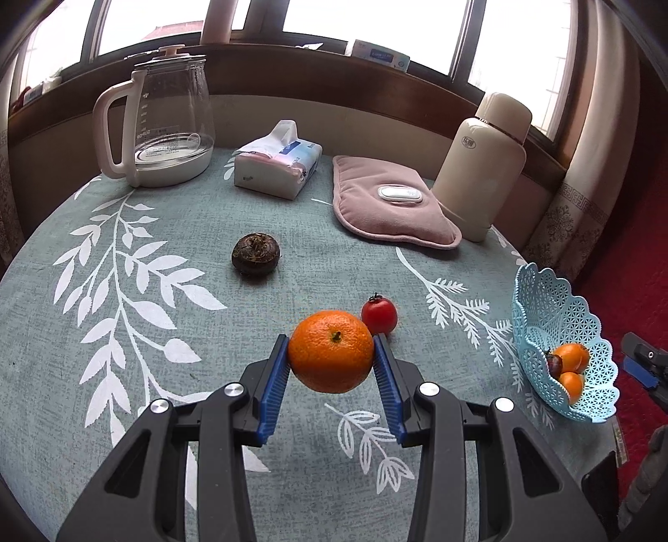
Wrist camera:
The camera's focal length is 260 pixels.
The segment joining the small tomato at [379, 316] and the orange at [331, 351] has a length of 9.5 cm.
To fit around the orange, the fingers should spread 3.8 cm.
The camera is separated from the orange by 10.2 cm.
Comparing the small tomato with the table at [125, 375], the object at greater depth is the small tomato.
